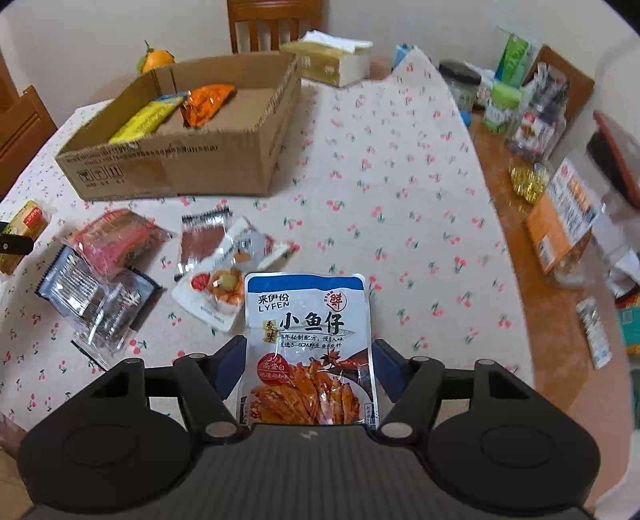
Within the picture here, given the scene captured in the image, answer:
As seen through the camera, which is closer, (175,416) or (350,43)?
(175,416)

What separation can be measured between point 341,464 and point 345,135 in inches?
14.24

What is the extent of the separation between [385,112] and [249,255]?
12.10 inches

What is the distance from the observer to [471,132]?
1.211 ft

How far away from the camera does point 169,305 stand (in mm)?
224

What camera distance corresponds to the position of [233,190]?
0.898 feet

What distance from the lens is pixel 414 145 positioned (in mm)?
335

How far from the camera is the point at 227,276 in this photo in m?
0.215

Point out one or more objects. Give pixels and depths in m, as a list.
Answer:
- box (172,168): 0.249 m

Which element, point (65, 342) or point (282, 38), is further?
point (282, 38)

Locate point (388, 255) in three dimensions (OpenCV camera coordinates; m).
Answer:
(0.068, -0.016, 0.249)

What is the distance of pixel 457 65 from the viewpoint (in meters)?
0.345

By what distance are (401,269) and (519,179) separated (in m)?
0.236

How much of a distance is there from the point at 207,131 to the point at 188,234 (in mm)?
95

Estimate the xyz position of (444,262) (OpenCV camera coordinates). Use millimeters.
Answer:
(120, -11, 246)

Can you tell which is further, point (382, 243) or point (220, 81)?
point (220, 81)

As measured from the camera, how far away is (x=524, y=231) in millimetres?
269

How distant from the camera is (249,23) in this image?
2.836 feet
